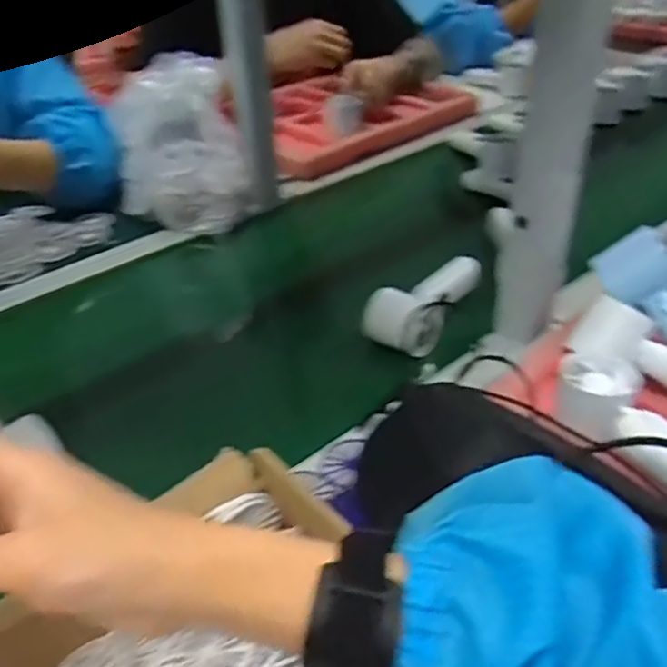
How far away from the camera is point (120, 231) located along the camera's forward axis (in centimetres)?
84.7

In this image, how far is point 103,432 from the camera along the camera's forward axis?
103.8 cm

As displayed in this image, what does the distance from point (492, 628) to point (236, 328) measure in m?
0.829

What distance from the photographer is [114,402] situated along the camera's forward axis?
1032mm

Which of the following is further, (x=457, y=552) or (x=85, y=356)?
(x=85, y=356)

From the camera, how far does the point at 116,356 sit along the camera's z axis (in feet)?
3.319

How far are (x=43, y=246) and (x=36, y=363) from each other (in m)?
0.228

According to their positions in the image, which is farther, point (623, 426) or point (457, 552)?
point (623, 426)

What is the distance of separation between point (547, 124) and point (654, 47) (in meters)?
1.027

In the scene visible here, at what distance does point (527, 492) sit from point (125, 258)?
0.654 metres

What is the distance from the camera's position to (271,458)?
1.305 ft

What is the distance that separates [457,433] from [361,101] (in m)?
0.724

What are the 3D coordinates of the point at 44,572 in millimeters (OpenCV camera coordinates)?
(-108, 90, 241)

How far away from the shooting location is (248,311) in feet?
3.311

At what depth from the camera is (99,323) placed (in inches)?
38.75

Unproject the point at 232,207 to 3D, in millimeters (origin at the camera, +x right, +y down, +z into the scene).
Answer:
(-132, -164, 837)

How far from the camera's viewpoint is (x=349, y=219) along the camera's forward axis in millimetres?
1311

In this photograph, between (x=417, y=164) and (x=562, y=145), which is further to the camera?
(x=417, y=164)

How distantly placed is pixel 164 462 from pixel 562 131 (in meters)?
0.832

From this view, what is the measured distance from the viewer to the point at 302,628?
25.3cm

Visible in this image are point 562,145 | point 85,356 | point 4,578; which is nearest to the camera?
point 4,578

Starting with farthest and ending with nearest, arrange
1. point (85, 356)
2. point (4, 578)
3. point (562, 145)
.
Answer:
point (85, 356) → point (562, 145) → point (4, 578)

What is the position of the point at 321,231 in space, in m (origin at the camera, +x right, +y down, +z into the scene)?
(-0.025, -0.211, 1.328)
